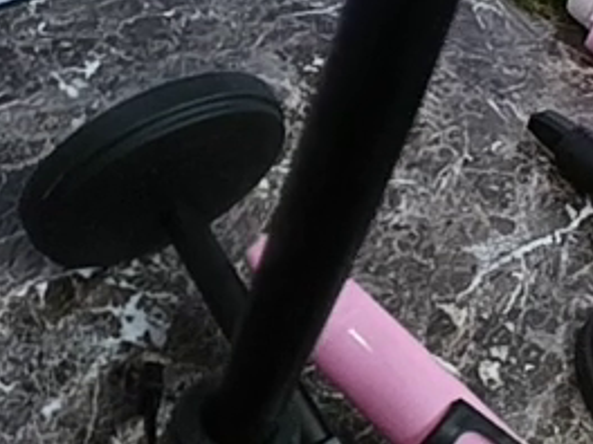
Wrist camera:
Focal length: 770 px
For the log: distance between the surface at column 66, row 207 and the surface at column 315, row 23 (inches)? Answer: 13.4 in.
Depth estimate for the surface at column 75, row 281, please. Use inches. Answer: 12.7 in.
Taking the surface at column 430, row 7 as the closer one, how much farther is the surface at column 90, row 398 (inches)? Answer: 8.6 in.
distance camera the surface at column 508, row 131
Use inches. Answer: 20.2 in.
